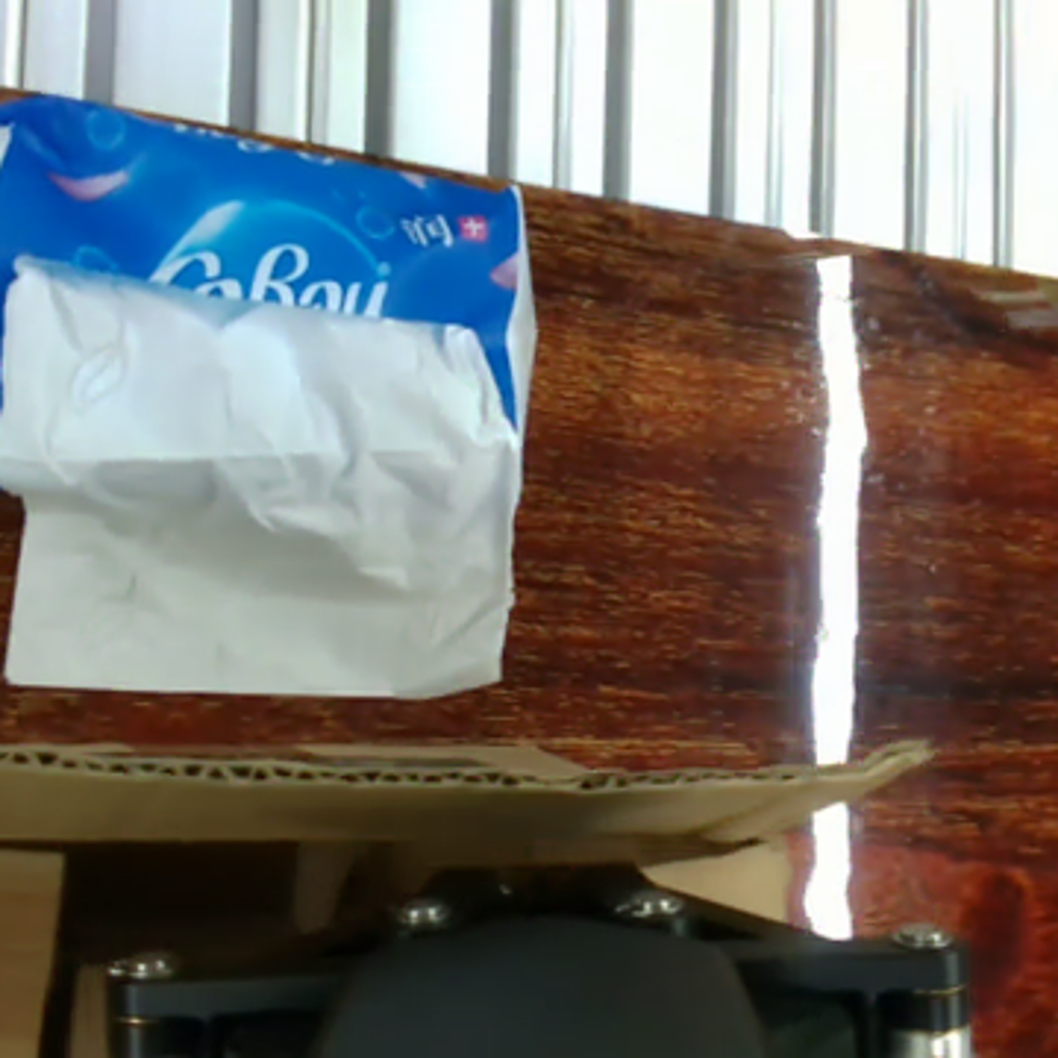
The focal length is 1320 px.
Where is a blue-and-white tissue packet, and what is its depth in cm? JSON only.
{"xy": [251, 304], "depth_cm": 33.7}
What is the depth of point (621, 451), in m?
0.433
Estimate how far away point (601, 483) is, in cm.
43.0
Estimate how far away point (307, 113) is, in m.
0.397
